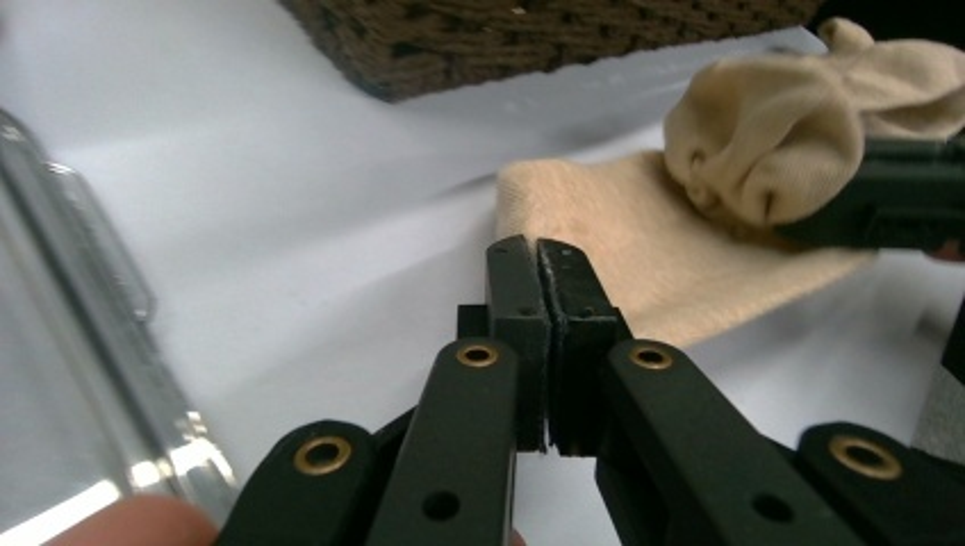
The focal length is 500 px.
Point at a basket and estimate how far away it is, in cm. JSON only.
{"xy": [410, 48], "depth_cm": 14.4}
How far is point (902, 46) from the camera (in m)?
0.258
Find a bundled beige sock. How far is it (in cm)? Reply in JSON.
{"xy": [665, 214], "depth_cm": 15.2}
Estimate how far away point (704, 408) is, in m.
0.060
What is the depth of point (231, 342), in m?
0.097
